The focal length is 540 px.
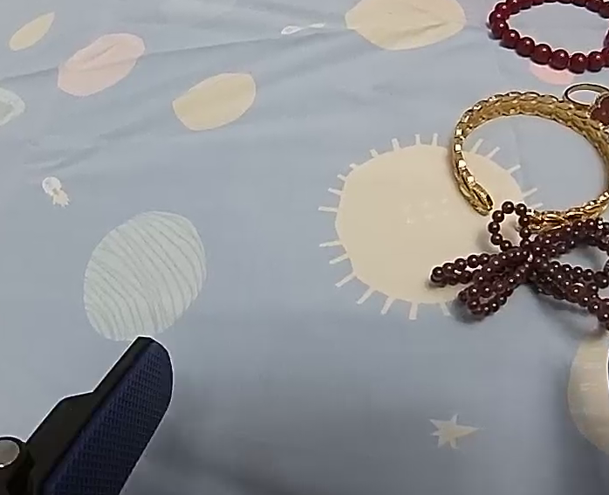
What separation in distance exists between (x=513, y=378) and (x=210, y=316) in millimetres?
89

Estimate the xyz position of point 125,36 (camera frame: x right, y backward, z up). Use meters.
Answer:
(-0.096, -0.252, 0.105)

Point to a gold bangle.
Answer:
[538, 155]

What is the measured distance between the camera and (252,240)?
17.4 cm

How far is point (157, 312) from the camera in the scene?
16.6 centimetres

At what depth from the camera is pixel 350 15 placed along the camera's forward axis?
8.92 inches

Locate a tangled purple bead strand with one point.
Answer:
(538, 271)

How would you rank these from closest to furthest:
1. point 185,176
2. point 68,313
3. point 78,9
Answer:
point 68,313
point 185,176
point 78,9

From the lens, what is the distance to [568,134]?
0.564 ft

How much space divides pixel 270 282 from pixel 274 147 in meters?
0.055

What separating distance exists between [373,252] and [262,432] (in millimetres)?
63

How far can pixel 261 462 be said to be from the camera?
136 millimetres

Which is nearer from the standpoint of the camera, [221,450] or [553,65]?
[221,450]

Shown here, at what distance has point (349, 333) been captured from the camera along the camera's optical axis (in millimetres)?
151

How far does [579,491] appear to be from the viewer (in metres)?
0.114

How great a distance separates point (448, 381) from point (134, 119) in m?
0.162

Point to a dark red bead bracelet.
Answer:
[562,29]

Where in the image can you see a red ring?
(595, 101)

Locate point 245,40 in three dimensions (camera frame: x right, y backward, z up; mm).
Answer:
(-29, -230, 92)

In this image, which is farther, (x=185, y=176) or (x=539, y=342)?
(x=185, y=176)

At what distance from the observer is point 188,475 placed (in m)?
0.138
